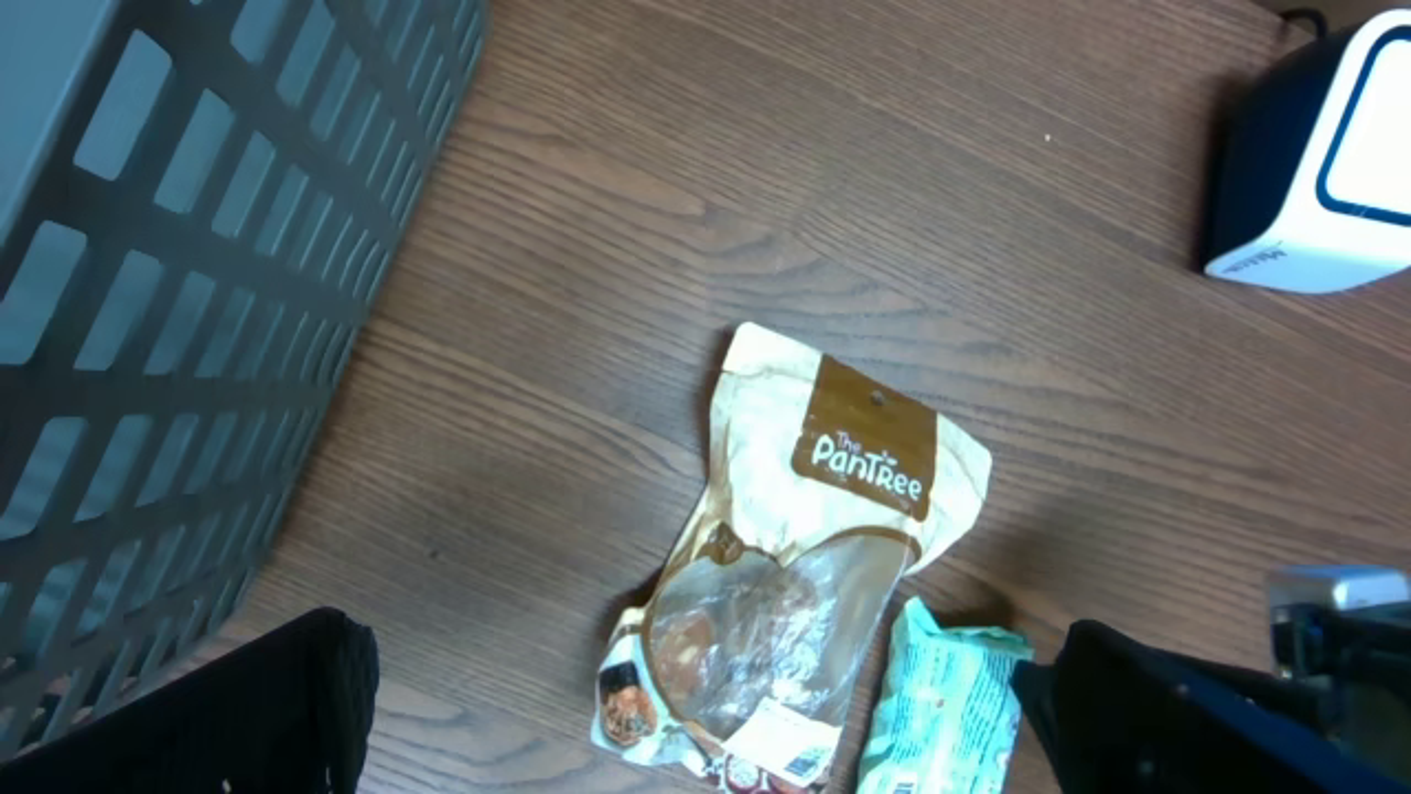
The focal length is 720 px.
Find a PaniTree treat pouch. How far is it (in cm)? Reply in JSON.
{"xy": [849, 475], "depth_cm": 33.0}
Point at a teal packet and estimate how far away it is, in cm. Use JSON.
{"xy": [949, 713], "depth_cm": 35.6}
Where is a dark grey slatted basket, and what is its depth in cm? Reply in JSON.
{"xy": [223, 135], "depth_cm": 16.5}
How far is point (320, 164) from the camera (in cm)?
22.2
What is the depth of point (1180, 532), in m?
0.407
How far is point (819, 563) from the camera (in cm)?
33.5
